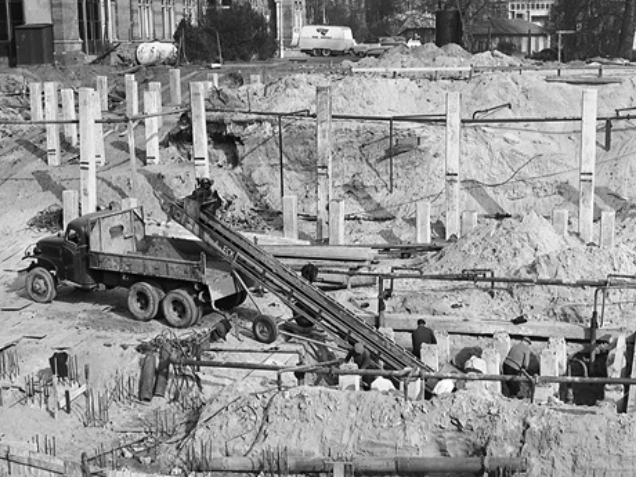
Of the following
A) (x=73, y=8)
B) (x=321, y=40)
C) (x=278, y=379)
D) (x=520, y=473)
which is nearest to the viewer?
(x=520, y=473)

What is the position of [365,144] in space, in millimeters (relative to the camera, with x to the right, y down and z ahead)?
(1079, -2128, 25168)

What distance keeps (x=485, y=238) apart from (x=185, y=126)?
398 inches

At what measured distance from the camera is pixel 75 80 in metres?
40.3

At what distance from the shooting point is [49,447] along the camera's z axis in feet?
40.1

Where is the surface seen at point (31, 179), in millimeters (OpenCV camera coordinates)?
(-6151, -1275, 23768)

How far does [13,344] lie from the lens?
50.1 ft

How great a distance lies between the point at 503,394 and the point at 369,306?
3863mm

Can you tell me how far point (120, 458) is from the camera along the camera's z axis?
11.9 m

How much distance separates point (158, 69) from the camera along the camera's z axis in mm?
41599

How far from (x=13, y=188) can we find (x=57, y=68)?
18524 mm

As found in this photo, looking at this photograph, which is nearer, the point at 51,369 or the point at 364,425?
the point at 364,425

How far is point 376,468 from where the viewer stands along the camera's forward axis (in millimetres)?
11342

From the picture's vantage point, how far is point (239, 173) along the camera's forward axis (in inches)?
990

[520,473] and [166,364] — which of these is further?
[166,364]

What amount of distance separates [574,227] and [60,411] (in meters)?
11.5

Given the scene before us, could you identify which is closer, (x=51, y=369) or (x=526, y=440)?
(x=526, y=440)

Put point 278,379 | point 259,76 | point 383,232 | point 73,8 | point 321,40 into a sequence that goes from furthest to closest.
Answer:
point 321,40, point 73,8, point 259,76, point 383,232, point 278,379

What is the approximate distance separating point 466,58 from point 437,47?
2735mm

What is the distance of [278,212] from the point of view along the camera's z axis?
23.9 metres

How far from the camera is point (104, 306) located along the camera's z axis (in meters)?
18.0

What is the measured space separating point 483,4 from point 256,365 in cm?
5383

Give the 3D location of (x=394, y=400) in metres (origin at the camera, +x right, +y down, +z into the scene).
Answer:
(0.84, 1.77, 12.17)
